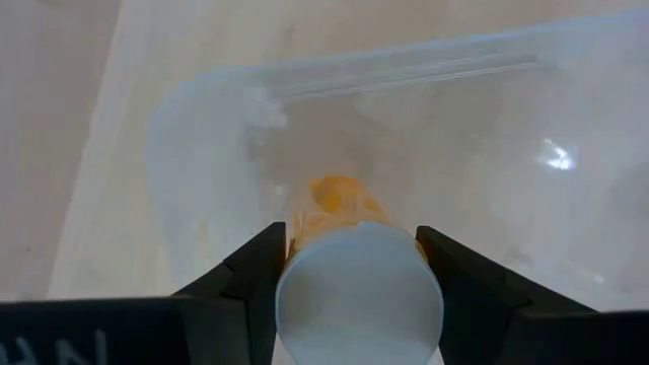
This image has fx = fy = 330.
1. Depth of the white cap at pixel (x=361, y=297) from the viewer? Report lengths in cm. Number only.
7.9
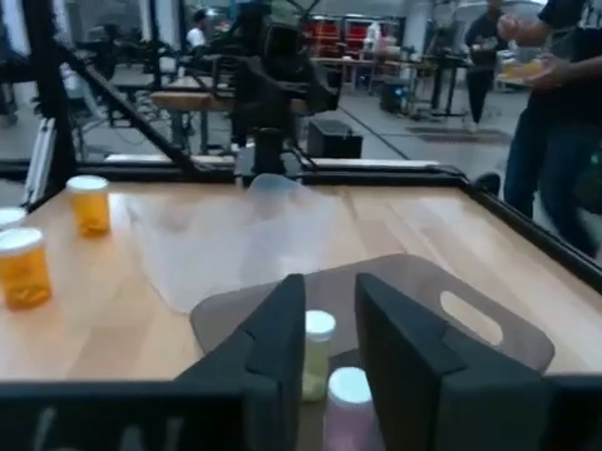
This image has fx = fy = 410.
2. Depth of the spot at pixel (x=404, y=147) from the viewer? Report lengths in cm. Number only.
351.6
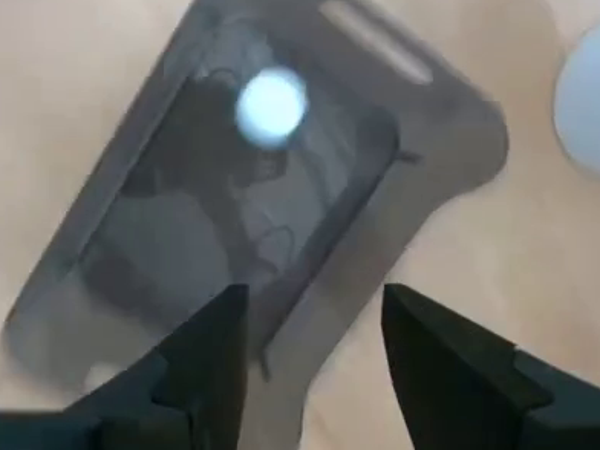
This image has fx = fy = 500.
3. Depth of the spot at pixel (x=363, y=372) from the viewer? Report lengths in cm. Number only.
33.0
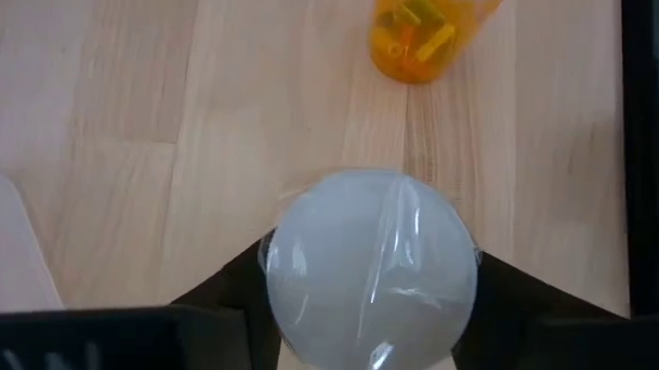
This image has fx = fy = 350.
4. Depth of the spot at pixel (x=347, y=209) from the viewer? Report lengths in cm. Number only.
7.8
